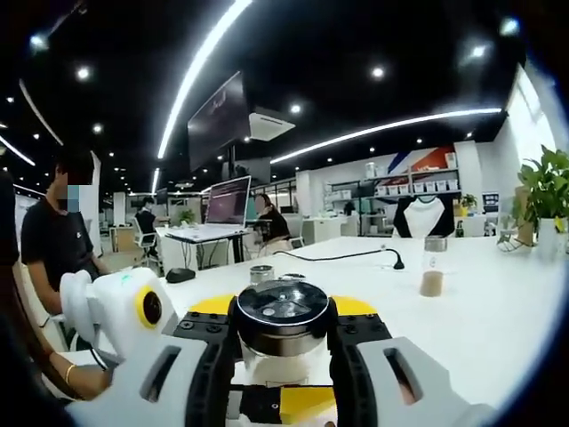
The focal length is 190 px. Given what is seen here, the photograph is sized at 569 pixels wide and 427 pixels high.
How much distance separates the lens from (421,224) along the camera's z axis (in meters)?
0.960

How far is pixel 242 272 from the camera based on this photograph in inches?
23.44

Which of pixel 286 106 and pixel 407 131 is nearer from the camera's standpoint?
pixel 286 106

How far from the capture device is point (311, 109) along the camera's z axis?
3.179m

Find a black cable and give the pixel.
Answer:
[338,256]

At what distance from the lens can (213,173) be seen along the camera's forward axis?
16.977 feet

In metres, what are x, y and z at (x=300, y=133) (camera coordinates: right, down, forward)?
(0.441, -1.921, 4.224)

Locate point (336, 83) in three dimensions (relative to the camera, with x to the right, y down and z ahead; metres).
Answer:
(0.854, -2.070, 2.363)

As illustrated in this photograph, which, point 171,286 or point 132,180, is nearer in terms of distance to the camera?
point 171,286

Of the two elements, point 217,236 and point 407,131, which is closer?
point 217,236

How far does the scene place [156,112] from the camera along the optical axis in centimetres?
244.9

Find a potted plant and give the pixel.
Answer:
[544, 200]

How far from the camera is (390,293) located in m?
0.341

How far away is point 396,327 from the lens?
21.8cm

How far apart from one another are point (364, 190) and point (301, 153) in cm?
227.1

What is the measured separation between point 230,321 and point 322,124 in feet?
14.144

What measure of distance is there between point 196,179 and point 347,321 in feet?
19.823

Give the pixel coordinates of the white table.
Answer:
[498,311]

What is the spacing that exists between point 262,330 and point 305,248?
34.71 inches

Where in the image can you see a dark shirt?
[53,236]

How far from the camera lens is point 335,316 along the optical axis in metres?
0.087
